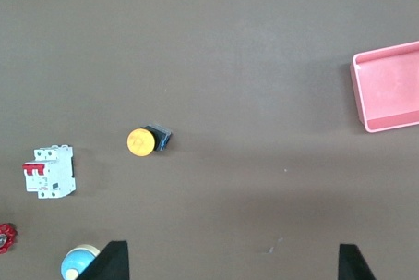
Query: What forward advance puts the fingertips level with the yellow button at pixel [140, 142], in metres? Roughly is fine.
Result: 0.34 metres
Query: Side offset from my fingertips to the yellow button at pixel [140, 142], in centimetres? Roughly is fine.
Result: left 15 centimetres
